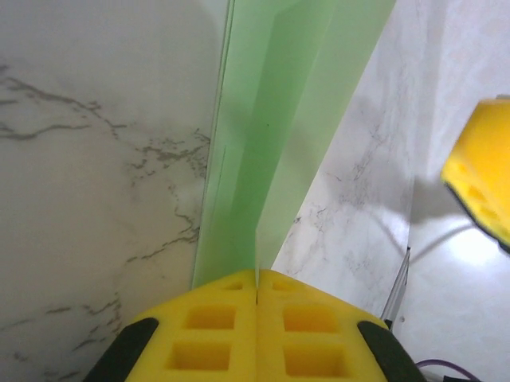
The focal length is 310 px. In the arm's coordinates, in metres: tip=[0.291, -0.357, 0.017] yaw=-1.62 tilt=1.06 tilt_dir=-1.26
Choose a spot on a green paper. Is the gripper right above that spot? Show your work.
Green paper: pixel (296, 53)
Spot straight below the gripper: (234, 279)
Offset right in the picture ≈ 0.034 m
Offset up in the picture ≈ 0.073 m
Picture right, in the arm's axes = (cos(yaw), sin(yaw)) = (cos(-1.62), sin(-1.62)) = (-0.049, -0.999)
Picture up, in the arm's axes = (-sin(yaw), cos(yaw)) = (0.999, -0.049)
Move = offset right * picture right + offset up * picture up = 0.034 * (-0.049, -0.999) + 0.073 * (0.999, -0.049) = (0.071, -0.038) m
Goal = tip + move = (0.291, -0.357) + (0.071, -0.038) = (0.362, -0.395) m
Distance to move = sqrt(0.071^2 + (-0.038)^2) = 0.081 m
Lined up (within 0.02 m)? 0.081 >= 0.02, so no
